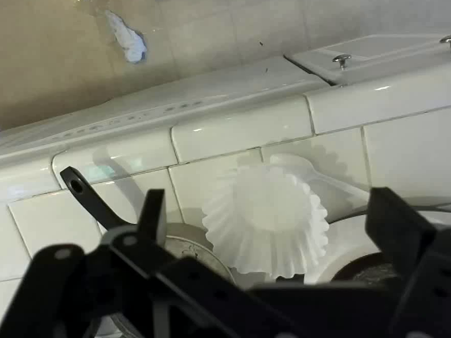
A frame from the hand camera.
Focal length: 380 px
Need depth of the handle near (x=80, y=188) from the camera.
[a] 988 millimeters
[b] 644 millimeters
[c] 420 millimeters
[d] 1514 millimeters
c
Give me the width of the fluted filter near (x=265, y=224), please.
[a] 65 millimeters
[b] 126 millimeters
b
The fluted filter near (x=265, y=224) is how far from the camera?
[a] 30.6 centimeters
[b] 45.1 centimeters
b
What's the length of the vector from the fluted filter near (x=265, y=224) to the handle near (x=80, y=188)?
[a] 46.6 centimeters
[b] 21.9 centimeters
b
